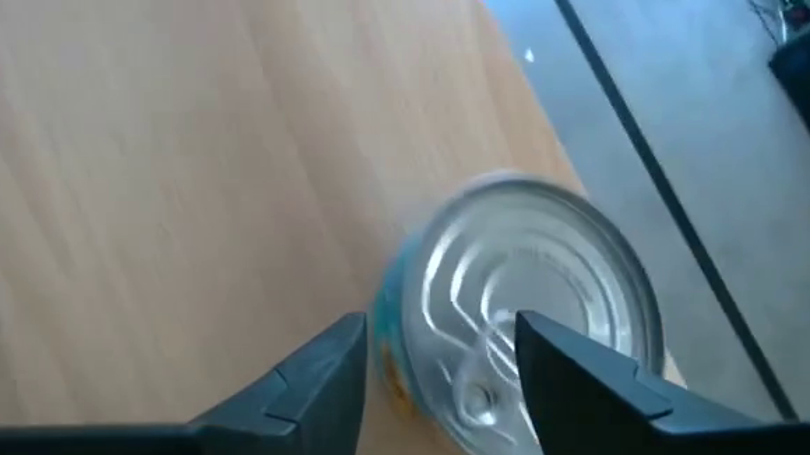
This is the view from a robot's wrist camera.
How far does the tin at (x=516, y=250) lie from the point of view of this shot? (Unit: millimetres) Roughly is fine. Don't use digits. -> one hundred twenty-seven millimetres
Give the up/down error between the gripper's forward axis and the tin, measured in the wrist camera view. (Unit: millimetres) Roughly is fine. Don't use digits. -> eleven millimetres up
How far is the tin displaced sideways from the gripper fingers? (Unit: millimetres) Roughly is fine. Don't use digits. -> twenty millimetres right
